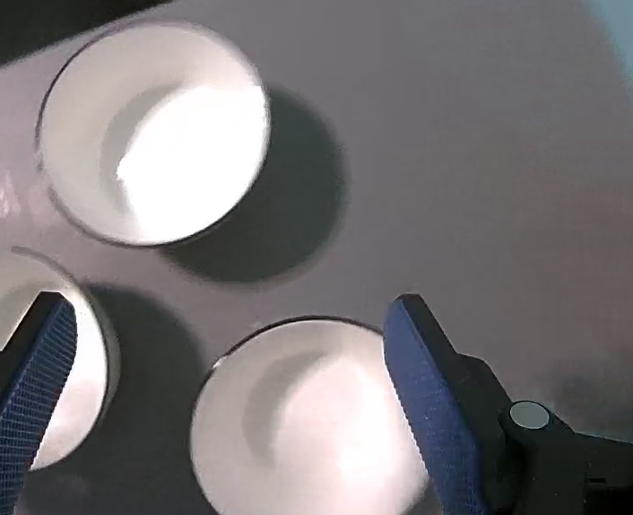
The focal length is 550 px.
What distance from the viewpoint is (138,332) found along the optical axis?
0.283m

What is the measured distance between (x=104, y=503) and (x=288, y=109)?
0.246 m

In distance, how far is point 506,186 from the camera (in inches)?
11.64

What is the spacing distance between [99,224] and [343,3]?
18.8 cm

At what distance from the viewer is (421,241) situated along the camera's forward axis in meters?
0.293

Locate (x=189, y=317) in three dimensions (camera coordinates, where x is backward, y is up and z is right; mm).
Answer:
(-285, -32, -66)

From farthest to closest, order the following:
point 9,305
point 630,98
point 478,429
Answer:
point 630,98
point 9,305
point 478,429

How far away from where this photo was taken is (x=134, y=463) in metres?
0.278

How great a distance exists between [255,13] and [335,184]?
112 millimetres

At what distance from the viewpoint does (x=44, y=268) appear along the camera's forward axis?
0.234m

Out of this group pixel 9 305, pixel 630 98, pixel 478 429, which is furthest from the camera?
pixel 630 98

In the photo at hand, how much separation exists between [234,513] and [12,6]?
583mm

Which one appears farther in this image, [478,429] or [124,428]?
[124,428]

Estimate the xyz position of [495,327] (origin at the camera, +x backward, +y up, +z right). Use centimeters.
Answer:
(-29.1, -4.0, 9.8)

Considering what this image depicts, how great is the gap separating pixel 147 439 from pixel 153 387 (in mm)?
30

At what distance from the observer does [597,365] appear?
0.952 ft

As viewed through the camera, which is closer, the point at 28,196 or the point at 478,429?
the point at 478,429

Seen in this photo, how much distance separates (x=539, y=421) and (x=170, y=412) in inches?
9.24

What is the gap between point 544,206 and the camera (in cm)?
29.6

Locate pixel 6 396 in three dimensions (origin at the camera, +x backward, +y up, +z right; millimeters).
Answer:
(-79, -25, -49)

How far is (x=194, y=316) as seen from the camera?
28.5 centimetres

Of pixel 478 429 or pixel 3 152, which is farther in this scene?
pixel 3 152

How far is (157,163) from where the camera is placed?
11.16 inches
